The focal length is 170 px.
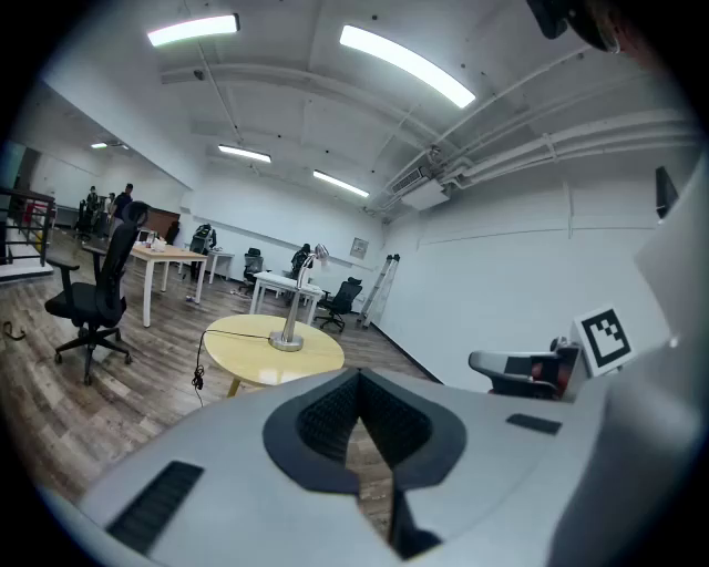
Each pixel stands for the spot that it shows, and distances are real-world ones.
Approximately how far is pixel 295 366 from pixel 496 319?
2.164 m

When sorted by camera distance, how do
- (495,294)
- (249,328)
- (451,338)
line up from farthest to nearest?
(451,338) → (495,294) → (249,328)

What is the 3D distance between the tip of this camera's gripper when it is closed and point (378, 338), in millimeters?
3596

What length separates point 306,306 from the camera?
424.0cm

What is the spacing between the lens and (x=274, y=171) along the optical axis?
3832 millimetres

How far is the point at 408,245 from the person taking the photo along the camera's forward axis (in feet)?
12.421

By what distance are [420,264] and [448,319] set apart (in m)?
1.315

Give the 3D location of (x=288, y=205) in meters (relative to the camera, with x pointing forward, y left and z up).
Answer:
(4.280, 1.935, 2.233)

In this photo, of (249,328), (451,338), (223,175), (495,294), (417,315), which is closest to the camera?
(249,328)

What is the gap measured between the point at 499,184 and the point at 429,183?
3.590ft

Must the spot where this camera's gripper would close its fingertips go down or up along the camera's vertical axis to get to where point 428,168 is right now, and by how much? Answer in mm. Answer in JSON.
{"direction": "up", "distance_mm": 2029}

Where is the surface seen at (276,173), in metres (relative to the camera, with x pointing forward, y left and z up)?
(3.909, 2.253, 3.107)

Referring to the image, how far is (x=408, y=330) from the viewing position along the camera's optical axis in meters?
3.040

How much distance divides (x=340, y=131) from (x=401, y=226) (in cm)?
268.9

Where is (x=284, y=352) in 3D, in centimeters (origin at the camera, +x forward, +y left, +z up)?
(61.3, 29.2, -27.5)

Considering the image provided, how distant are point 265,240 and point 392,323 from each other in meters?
3.981

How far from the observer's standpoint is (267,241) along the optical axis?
4.259 meters

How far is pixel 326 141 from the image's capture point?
2.731m

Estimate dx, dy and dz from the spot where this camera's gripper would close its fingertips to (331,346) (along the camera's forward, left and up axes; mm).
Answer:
(699, 136, -259)

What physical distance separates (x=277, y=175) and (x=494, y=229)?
5198mm

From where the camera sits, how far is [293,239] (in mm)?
4412

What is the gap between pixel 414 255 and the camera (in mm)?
3454

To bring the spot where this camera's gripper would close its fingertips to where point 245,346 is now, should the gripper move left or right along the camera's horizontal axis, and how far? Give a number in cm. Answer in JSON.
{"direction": "left", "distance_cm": 43.5}

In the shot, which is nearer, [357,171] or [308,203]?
[357,171]

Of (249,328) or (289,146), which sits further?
(289,146)

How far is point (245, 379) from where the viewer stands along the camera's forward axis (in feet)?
1.329

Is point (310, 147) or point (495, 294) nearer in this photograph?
point (495, 294)
